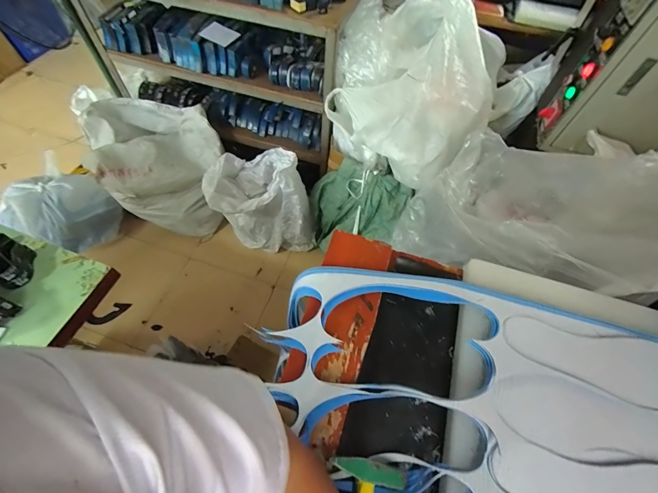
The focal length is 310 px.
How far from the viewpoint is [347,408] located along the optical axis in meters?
0.429

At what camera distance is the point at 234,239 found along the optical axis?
1.655 m

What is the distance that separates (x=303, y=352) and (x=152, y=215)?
1.376 meters

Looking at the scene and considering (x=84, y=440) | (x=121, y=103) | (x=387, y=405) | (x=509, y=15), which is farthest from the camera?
(x=121, y=103)

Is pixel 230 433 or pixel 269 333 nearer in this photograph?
pixel 230 433

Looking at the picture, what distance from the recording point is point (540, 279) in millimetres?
529

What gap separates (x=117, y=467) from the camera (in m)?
0.137

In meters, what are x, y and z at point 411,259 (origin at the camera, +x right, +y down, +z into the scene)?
(0.150, 0.023, 0.560)

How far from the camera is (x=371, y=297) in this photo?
0.508 meters

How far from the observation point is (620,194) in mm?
546

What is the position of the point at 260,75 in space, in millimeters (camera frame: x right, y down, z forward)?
(-283, -703, 1272)

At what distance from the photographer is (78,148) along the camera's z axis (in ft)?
5.489

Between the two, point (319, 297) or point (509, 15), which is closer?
point (319, 297)

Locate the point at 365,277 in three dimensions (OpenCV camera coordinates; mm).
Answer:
(58, 50, 500)

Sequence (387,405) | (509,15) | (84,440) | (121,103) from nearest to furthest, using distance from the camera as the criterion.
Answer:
(84,440), (387,405), (509,15), (121,103)

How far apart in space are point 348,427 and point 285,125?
1.402 metres

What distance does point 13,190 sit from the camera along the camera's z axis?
132.8 cm

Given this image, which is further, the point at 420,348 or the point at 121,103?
the point at 121,103

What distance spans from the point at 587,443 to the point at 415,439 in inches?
8.15

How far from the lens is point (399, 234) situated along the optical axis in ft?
2.670

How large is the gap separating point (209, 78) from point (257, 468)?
144.2 cm

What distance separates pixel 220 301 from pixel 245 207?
1.587 ft

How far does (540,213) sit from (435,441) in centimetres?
54.0
